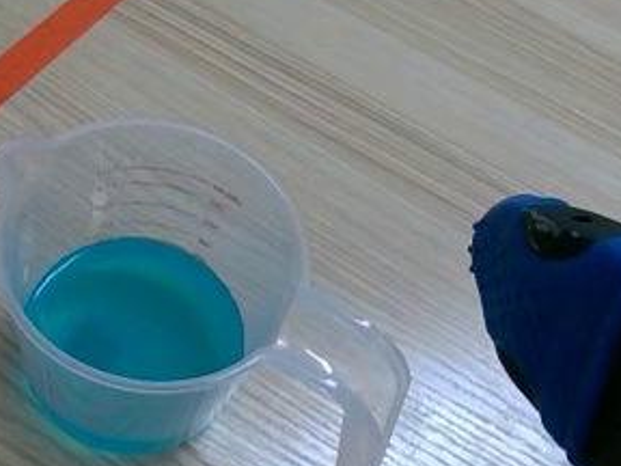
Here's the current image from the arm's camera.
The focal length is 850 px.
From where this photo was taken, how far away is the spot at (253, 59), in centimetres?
Its depth is about 40.9 centimetres.
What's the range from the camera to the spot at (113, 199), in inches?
Its depth is about 10.8 inches.
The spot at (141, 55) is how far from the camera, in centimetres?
It's about 39.3 centimetres away.
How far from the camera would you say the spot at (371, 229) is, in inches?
Roughly 14.6 inches from the viewpoint.
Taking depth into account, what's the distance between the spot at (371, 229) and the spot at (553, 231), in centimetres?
Around 27.1 centimetres, point to point.
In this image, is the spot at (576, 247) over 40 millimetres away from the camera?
Yes.
